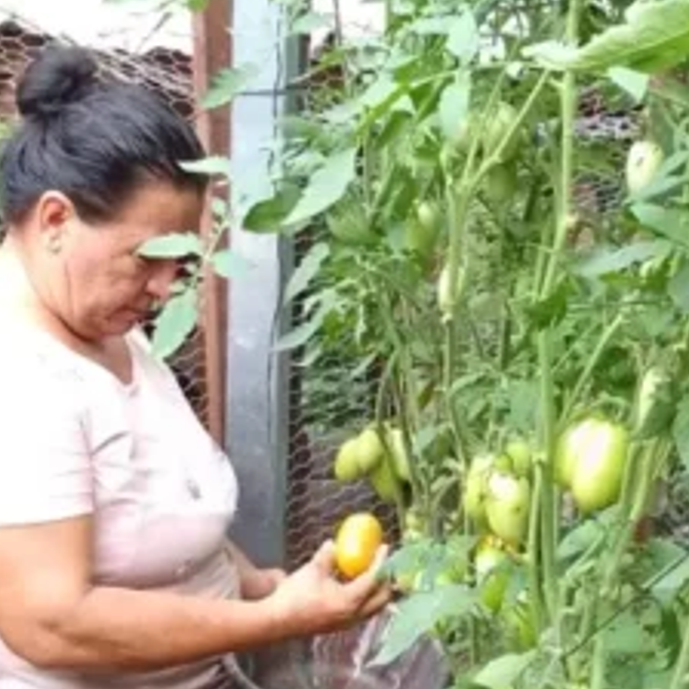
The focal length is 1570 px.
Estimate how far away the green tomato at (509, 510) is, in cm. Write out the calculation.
Opposite edges: (512, 473), (503, 545)
Actual span ≈ 6.6 cm
Apparent span = √((512 − 503)² + (545 − 473)²) = 73 px
Distance from the camera = focal length × actual span ÷ apparent span = 1570 × 6.6 ÷ 73 = 141.9 cm
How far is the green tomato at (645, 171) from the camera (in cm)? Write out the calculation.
Opposite edges: (647, 139), (636, 196)
Actual span ≈ 5.0 cm
Apparent span = √((647 − 636)² + (196 − 139)²) = 58 px
Distance from the camera = focal length × actual span ÷ apparent span = 1570 × 5.0 ÷ 58 = 135.3 cm
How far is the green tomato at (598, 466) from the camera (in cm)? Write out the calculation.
Opposite edges: (593, 417), (593, 514)
Actual span ≈ 7.6 cm
Apparent span = 514 − 417 = 97 px
Distance from the camera = focal length × actual span ÷ apparent span = 1570 × 7.6 ÷ 97 = 123.0 cm
